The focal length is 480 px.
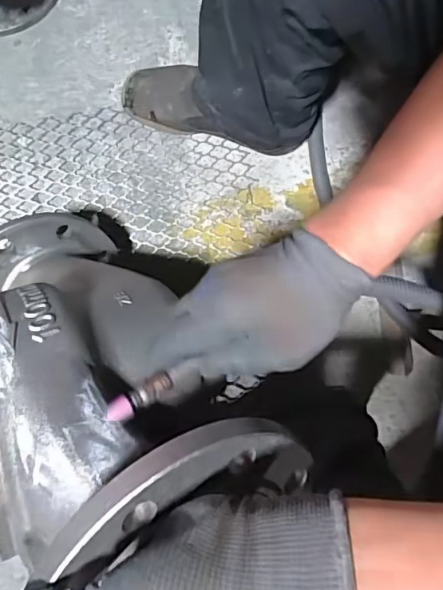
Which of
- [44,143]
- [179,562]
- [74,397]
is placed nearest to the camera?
[179,562]

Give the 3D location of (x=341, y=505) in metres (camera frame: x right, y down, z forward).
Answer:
(0.054, 0.093, 0.267)

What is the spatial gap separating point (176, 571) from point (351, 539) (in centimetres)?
8.0

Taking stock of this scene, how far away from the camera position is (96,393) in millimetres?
361

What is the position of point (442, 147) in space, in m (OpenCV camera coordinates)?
(0.132, -0.092, 0.294)

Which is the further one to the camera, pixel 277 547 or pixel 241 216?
pixel 241 216

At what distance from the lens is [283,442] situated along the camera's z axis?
344 mm

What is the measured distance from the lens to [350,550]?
250mm

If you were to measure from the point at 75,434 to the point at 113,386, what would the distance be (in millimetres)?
63

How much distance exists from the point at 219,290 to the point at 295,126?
0.345 meters

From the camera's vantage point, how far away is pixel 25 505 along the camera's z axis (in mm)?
342

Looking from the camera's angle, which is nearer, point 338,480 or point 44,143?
point 338,480

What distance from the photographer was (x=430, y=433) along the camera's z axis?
73.1 centimetres

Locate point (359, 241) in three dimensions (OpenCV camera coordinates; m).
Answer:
(0.087, -0.039, 0.325)

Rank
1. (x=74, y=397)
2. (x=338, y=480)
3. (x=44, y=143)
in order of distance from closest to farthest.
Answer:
(x=74, y=397), (x=338, y=480), (x=44, y=143)

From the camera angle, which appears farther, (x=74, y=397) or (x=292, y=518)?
(x=74, y=397)

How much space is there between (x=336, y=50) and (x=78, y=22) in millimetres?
428

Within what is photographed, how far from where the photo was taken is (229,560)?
0.821 ft

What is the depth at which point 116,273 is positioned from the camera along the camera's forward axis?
490 mm

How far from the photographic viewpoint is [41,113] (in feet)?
2.144

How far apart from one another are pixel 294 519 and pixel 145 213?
1.606ft

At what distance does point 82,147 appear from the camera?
0.661 m
